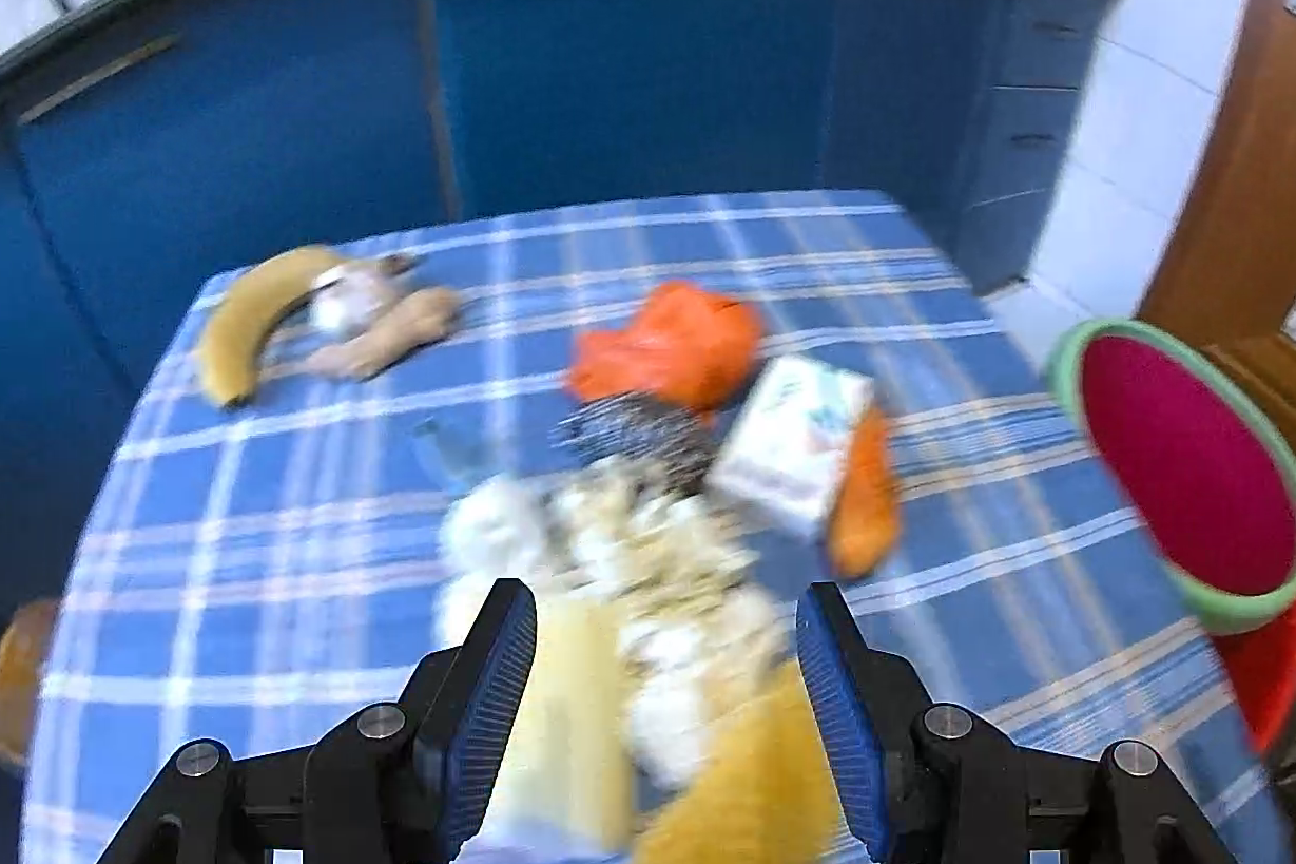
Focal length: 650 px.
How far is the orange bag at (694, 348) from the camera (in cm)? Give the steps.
Actual span ≈ 8.6 cm
Edges: (581, 333), (761, 358)
Apparent span = √((761 − 581)² + (358 − 333)²) = 182 px
Distance = focal length × actual span / apparent span = 650 × 8.6 / 182 = 30.7 cm
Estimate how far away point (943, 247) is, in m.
1.086
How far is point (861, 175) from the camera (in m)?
0.851
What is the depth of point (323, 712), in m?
0.202
